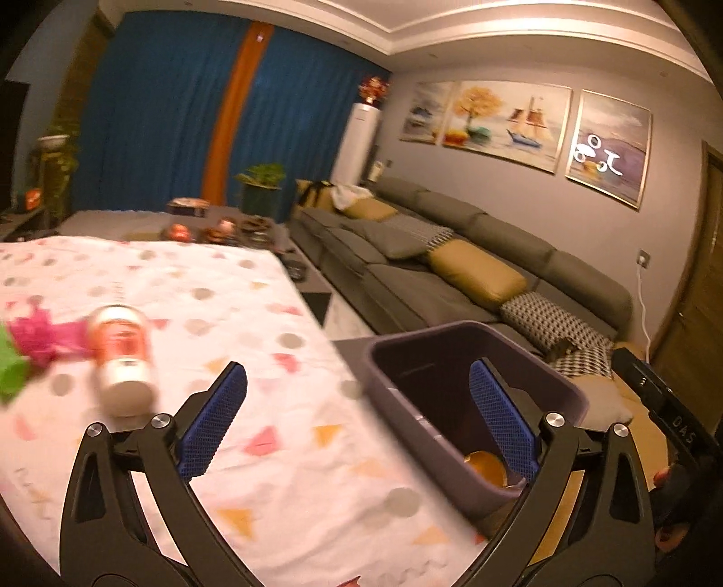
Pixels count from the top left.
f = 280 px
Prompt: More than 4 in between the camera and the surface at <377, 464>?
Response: yes

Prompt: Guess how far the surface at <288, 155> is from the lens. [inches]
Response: 112 in

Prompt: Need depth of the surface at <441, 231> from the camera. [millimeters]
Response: 1914 mm

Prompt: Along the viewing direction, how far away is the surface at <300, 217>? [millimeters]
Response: 2477 mm

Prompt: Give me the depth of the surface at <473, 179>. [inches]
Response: 81 in

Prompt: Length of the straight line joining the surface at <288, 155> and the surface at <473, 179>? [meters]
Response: 2.04 m

